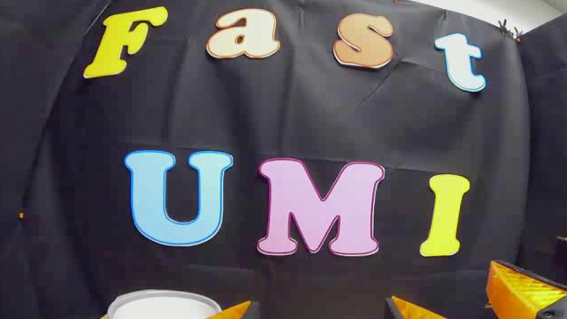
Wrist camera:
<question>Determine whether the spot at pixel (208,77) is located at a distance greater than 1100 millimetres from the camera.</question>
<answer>No</answer>
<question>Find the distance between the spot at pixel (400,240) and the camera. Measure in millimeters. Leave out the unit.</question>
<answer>759</answer>
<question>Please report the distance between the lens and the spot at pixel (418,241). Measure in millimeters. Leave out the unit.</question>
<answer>756</answer>
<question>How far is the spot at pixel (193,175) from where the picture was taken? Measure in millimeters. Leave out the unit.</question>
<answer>777</answer>
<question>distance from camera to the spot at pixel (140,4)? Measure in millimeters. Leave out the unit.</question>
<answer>865</answer>
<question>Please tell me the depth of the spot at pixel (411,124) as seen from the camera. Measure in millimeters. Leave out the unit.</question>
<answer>798</answer>
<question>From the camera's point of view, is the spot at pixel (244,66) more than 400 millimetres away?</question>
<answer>Yes</answer>
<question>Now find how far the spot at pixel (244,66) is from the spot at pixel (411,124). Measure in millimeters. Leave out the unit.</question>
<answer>537</answer>
